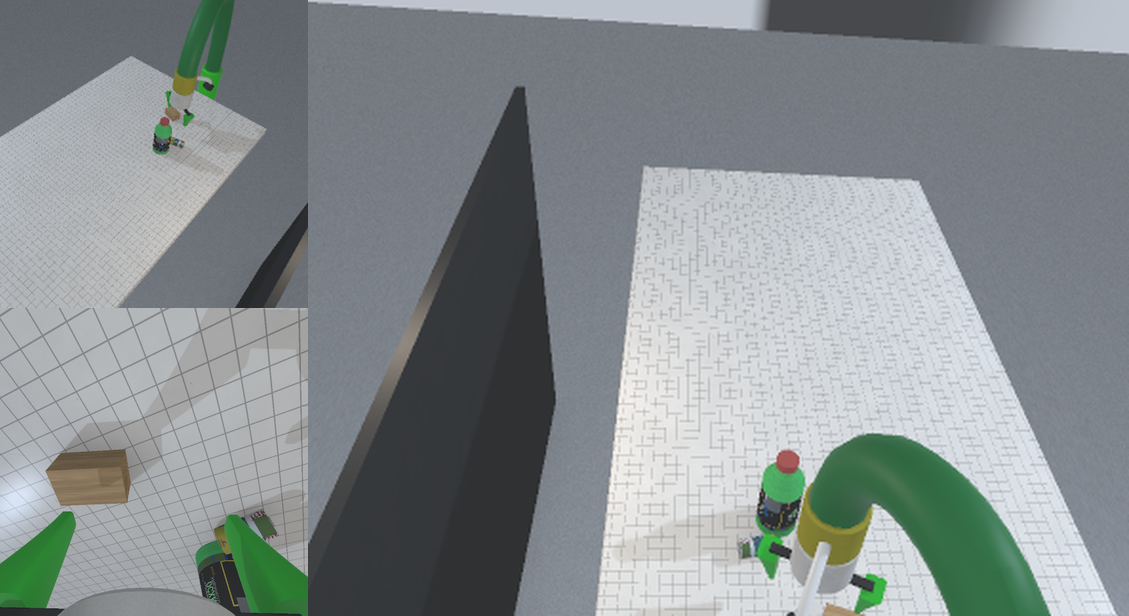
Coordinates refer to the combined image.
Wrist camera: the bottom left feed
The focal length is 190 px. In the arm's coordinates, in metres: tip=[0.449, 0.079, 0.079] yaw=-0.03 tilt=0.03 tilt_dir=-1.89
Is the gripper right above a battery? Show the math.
Battery: at (255, 524)
Where the gripper would land: (151, 480)
Error right in the picture ≈ 0.094 m
Error up in the picture ≈ -0.033 m
Picture right, in the arm's axes = (cos(yaw), sin(yaw)) = (cos(-0.03), sin(-0.03)) = (1.000, -0.030)
Picture up, in the arm's axes = (-sin(yaw), cos(yaw)) = (0.030, 1.000)
Move = error right × picture right + error up × picture up = 0.094 × (1.000, -0.030) + (-0.033) × (0.030, 1.000) = (0.093, -0.036) m
Target = tip + move = (0.449, 0.079) + (0.093, -0.036) = (0.542, 0.043) m
Distance to move = √(0.093² + (-0.036)²) = 0.100 m
Lined up (within 0.02 m)? 0.100 ≥ 0.02, so no
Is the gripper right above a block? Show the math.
Block: at (90, 477)
Where the gripper would land: (151, 480)
Error right in the picture ≈ -0.044 m
Error up in the picture ≈ 0.021 m
Picture right, in the arm's axes = (cos(yaw), sin(yaw)) = (cos(-0.03), sin(-0.03)) = (1.000, -0.030)
Picture up, in the arm's axes = (-sin(yaw), cos(yaw)) = (0.030, 1.000)
Move = error right × picture right + error up × picture up = -0.044 × (1.000, -0.030) + 0.021 × (0.030, 1.000) = (-0.043, 0.022) m
Target = tip + move = (0.449, 0.079) + (-0.043, 0.022) = (0.406, 0.101) m
Distance to move = √((-0.043)² + 0.022²) = 0.048 m
Lined up (within 0.02 m)? 0.048 ≥ 0.02, so no
